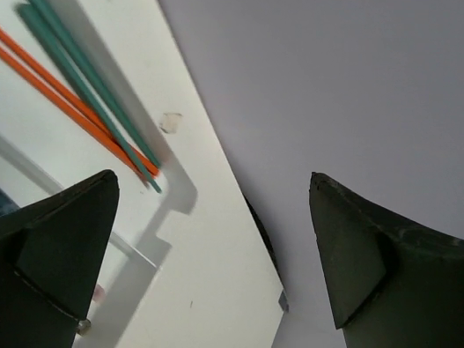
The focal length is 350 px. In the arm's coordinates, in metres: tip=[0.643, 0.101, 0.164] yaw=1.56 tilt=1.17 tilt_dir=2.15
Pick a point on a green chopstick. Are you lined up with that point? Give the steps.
Green chopstick: pixel (26, 12)
Going straight down, the gripper lands at: (22, 133)
Offset right in the picture ≈ 0.016 m
Offset up in the picture ≈ 0.069 m
Picture right, in the arm's axes = (cos(yaw), sin(yaw)) = (cos(1.56), sin(1.56)) = (0.011, 1.000)
Picture up, in the arm's axes = (-sin(yaw), cos(yaw)) = (-1.000, 0.011)
Move = offset right × picture right + offset up × picture up = 0.016 × (0.011, 1.000) + 0.069 × (-1.000, 0.011) = (-0.069, 0.017) m
Goal = tip + move = (0.643, 0.101) + (-0.069, 0.017) = (0.574, 0.118) m
Length of the move = √((-0.069)² + 0.017²) = 0.071 m
Lined up (within 0.02 m)? 0.071 ≥ 0.02, so no
